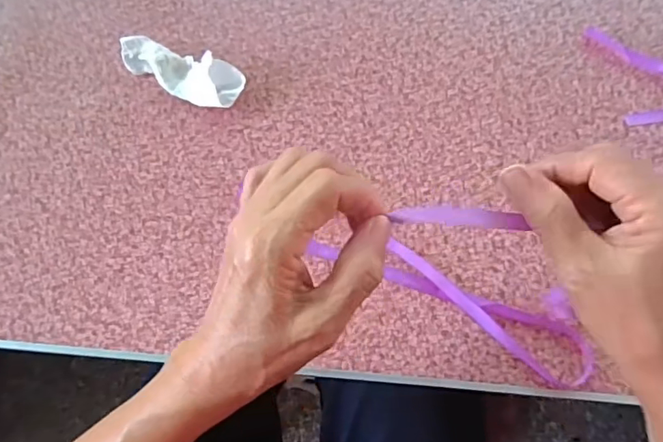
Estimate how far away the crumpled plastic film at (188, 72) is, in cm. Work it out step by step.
Edge pixels: (119, 42), (241, 94)
Actual size ~ 11.2 cm
Size in pixels = sqrt((241 - 119)**2 + (94 - 42)**2) = 133 px
Focal length ~ 520 px
Depth = focal length * actual size / size in pixels = 520 * 11.2 / 133 = 43.8 cm
